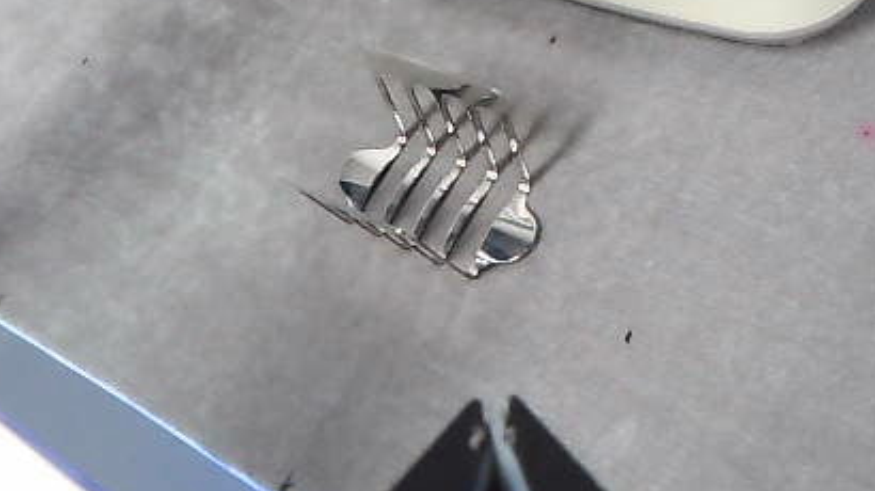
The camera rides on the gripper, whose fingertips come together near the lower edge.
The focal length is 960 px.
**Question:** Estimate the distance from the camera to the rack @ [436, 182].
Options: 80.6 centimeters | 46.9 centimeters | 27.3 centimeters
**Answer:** 46.9 centimeters

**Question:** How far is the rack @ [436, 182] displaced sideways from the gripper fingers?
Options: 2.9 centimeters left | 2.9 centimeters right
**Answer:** 2.9 centimeters left

